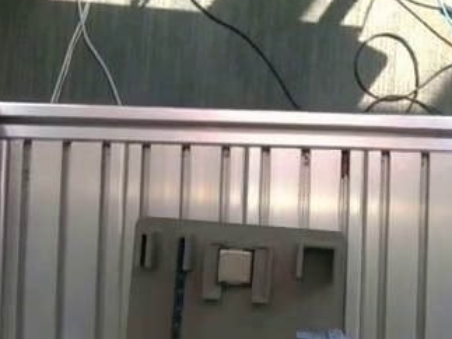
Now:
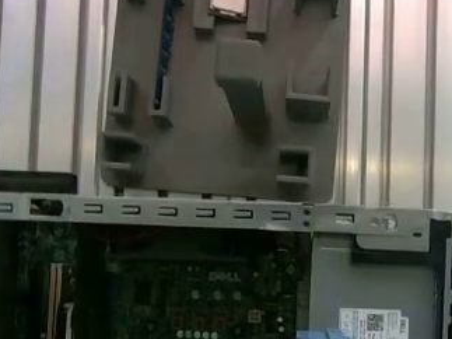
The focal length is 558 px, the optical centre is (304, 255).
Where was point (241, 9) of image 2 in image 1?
[246, 278]
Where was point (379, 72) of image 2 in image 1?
[374, 329]
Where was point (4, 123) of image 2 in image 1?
out of view
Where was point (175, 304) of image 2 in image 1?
out of view
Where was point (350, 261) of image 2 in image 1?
out of view
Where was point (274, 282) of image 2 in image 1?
out of view
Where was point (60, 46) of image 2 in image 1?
[79, 306]
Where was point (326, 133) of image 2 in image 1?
out of view
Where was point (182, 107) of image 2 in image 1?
out of view
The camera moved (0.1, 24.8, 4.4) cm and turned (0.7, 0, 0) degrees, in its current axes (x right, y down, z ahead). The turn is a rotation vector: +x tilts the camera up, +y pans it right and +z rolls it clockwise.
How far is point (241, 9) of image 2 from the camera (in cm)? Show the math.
Same point in image 1: (246, 278)
Lens distortion: small
Corrected for the turn = (246, 278) rotated by (-0.7, 0, 0) degrees = (246, 285)
Parallax in y = 285 − 9 = 276 px
Pixels from centre = 285 − 255 = 30 px
Depth = (focal length × move down − pixels from centre × move ahead) / parallax = (558 × 24.8 − 30 × 4.4) / 276 = (13838.4 − 132) / 276 = 13706.4 / 276 = 49.7 cm
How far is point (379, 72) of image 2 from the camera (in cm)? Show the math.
Same point in image 1: (374, 329)
Lens distortion: small
Corrected for the turn = (374, 329) rotated by (-0.7, 0, 0) degrees = (374, 336)
Parallax in y = 336 − 72 = 264 px
Pixels from centre = 336 − 255 = 81 px
Depth = (focal length × move down − pixels from centre × move ahead) / parallax = (558 × 24.8 − 81 × 4.4) / 264 = (13838.4 − 356.4) / 264 = 13482 / 264 = 51.1 cm
